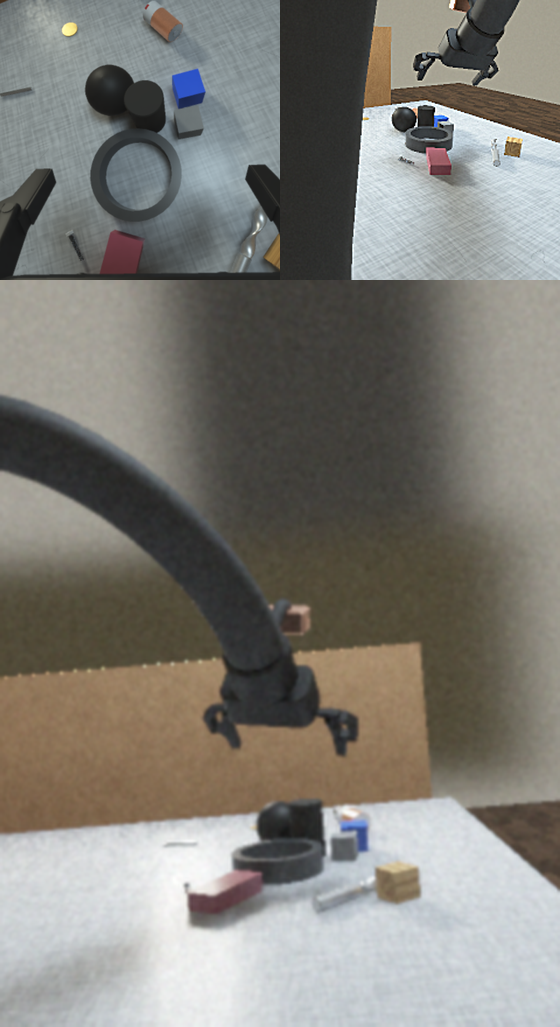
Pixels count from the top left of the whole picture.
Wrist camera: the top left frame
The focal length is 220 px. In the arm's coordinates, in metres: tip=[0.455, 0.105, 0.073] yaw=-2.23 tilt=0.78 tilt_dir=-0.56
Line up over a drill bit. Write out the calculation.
Drill bit: pixel (249, 243)
Where the gripper would land, going straight down: (162, 185)
Error right in the image: about 0.082 m
Error up in the image: about -0.057 m
Image right, in the arm's axes = (cos(yaw), sin(yaw)) = (cos(-2.23), sin(-2.23)) = (-0.612, -0.790)
Image up, in the arm's axes = (-sin(yaw), cos(yaw)) = (0.790, -0.612)
Move = error right * image right + error up * image up = 0.082 * (-0.612, -0.790) + (-0.057) * (0.790, -0.612) = (-0.095, -0.030) m
Goal = tip + move = (0.455, 0.105) + (-0.095, -0.030) = (0.360, 0.075) m
Distance to move = sqrt((-0.095)^2 + (-0.030)^2) = 0.100 m
Lined up before moving (within 0.02 m)? 0.100 >= 0.02, so no
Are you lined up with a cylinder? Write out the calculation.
Cylinder: pixel (146, 105)
Where the gripper would land, going straight down: (162, 185)
Error right in the image: about -0.010 m
Error up in the image: about 0.071 m
Image right, in the arm's axes = (cos(yaw), sin(yaw)) = (cos(-2.23), sin(-2.23)) = (-0.612, -0.790)
Image up, in the arm's axes = (-sin(yaw), cos(yaw)) = (0.790, -0.612)
Move = error right * image right + error up * image up = -0.010 * (-0.612, -0.790) + 0.071 * (0.790, -0.612) = (0.062, -0.036) m
Goal = tip + move = (0.455, 0.105) + (0.062, -0.036) = (0.517, 0.069) m
Distance to move = sqrt(0.062^2 + (-0.036)^2) = 0.072 m
Lined up (within 0.02 m)? 0.072 >= 0.02, so no
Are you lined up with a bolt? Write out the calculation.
Bolt: pixel (74, 245)
Where the gripper would land, going straight down: (162, 185)
Error right in the image: about -0.095 m
Error up in the image: about -0.060 m
Image right, in the arm's axes = (cos(yaw), sin(yaw)) = (cos(-2.23), sin(-2.23)) = (-0.612, -0.790)
Image up, in the arm's axes = (-sin(yaw), cos(yaw)) = (0.790, -0.612)
Move = error right * image right + error up * image up = -0.095 * (-0.612, -0.790) + (-0.060) * (0.790, -0.612) = (0.011, 0.112) m
Goal = tip + move = (0.455, 0.105) + (0.011, 0.112) = (0.466, 0.217) m
Distance to move = sqrt(0.011^2 + 0.112^2) = 0.113 m
Lined up (within 0.02 m)? 0.113 >= 0.02, so no
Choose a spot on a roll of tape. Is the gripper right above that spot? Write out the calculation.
Roll of tape: pixel (104, 162)
Where the gripper would land, going straight down: (162, 185)
Error right in the image: about -0.062 m
Error up in the image: about 0.026 m
Image right, in the arm's axes = (cos(yaw), sin(yaw)) = (cos(-2.23), sin(-2.23)) = (-0.612, -0.790)
Image up, in the arm's axes = (-sin(yaw), cos(yaw)) = (0.790, -0.612)
Move = error right * image right + error up * image up = -0.062 * (-0.612, -0.790) + 0.026 * (0.790, -0.612) = (0.058, 0.033) m
Goal = tip + move = (0.455, 0.105) + (0.058, 0.033) = (0.513, 0.138) m
Distance to move = sqrt(0.058^2 + 0.033^2) = 0.067 m
Lined up (within 0.02 m)? 0.067 >= 0.02, so no
